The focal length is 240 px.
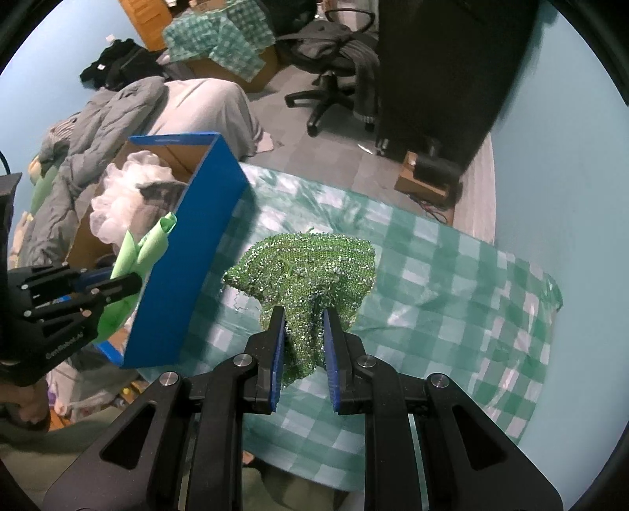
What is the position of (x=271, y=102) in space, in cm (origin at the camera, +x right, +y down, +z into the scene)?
(-22.9, -105.9, 144.2)

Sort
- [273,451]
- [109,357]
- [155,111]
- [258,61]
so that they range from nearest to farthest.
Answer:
1. [109,357]
2. [273,451]
3. [155,111]
4. [258,61]

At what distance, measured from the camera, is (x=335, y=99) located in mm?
1208

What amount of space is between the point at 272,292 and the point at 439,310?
0.778 feet

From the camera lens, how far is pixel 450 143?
2.747ft

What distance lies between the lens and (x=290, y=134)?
1.305 meters

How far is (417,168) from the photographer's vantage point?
37.14 inches

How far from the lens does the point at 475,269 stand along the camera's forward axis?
0.886 ft

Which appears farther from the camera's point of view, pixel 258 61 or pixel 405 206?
pixel 258 61

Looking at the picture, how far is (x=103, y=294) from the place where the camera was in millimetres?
132

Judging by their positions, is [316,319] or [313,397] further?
[313,397]

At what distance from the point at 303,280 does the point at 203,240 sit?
0.726 feet

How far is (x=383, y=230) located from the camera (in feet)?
1.013

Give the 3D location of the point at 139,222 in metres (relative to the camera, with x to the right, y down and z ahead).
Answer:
(-0.196, -0.038, 0.240)

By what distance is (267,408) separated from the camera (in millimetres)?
63

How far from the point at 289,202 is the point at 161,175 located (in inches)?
7.87

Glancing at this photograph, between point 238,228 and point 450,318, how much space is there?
0.316 m

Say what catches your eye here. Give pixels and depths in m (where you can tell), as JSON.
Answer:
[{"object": "foam sheet", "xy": [146, 244], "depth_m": 0.164}, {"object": "dark cabinet", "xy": [444, 71], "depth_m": 0.542}, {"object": "small brown box", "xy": [425, 177], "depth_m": 0.957}, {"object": "grey jacket", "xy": [98, 118]}, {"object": "glittery green scrubber cloth", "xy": [307, 267], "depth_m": 0.128}, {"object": "black office chair", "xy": [334, 59], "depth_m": 0.786}]
